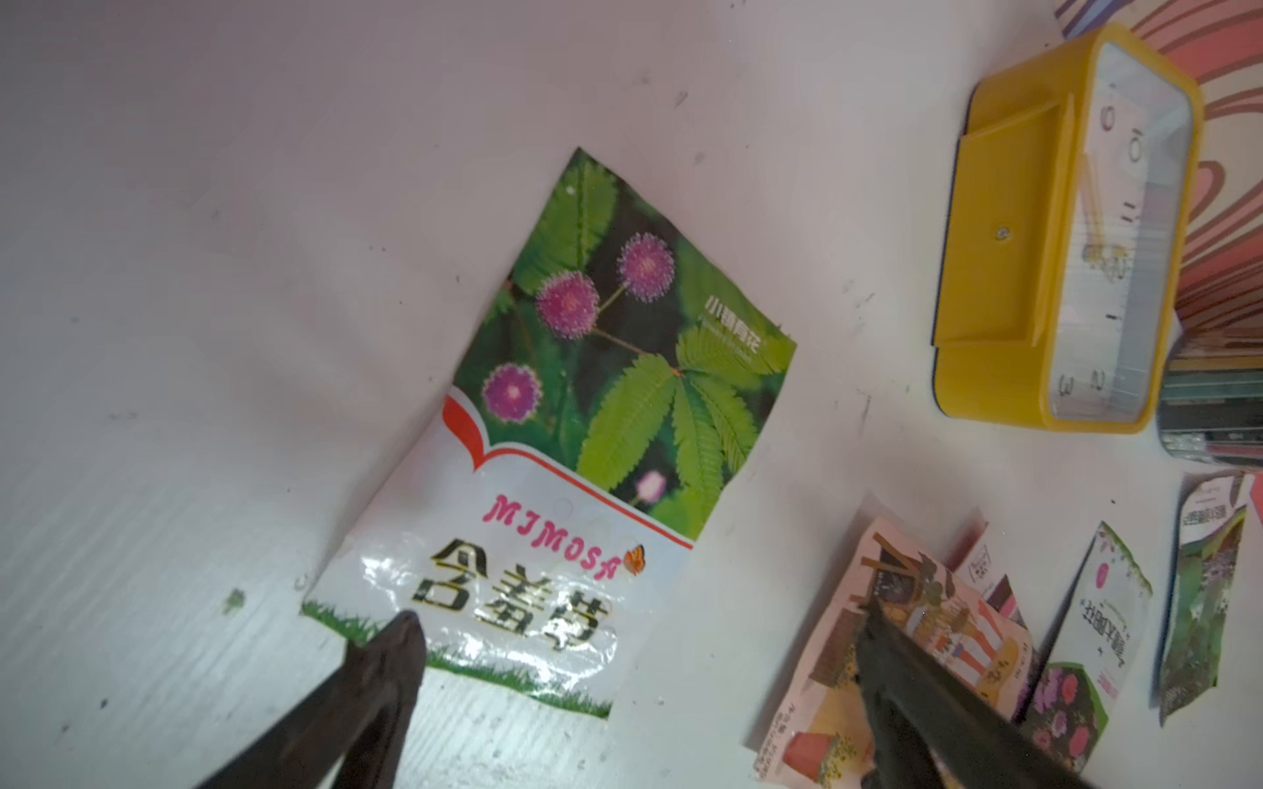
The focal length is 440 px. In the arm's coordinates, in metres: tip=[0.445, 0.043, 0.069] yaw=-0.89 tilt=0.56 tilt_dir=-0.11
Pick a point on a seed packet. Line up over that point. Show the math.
Seed packet: pixel (528, 530)
Where the gripper would land: (566, 539)
Offset right in the image ≈ -0.012 m
Offset up in the image ≈ 0.004 m
Image right, in the arm's axes = (cos(yaw), sin(yaw)) = (cos(-0.89), sin(-0.89)) = (0.629, -0.777)
Image up, in the arm's axes = (-sin(yaw), cos(yaw)) = (0.777, 0.629)
Move = offset right × image right + offset up × image up = -0.012 × (0.629, -0.777) + 0.004 × (0.777, 0.629) = (-0.004, 0.012) m
New position = tip + move = (0.445, 0.043) + (-0.004, 0.012) = (0.441, 0.055) m
Length of the move = √((-0.004)² + 0.012²) = 0.013 m
Lined up already (within 0.02 m)? 0.013 < 0.02, so yes
